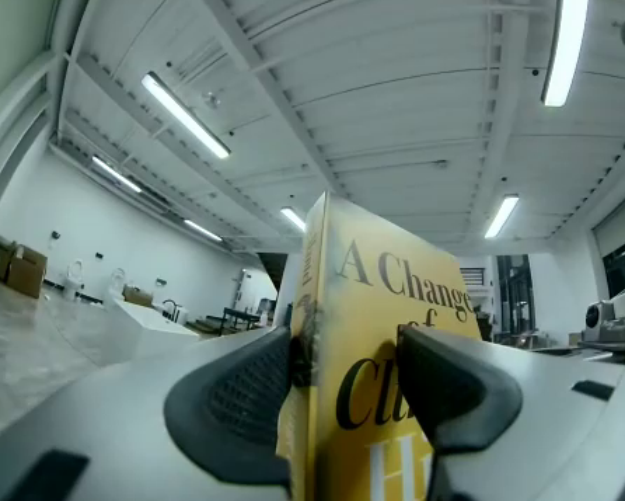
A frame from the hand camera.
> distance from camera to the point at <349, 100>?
I'd say 1.59 m.
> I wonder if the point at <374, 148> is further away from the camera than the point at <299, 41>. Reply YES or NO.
YES.
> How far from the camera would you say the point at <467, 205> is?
I'd estimate 2.59 m.
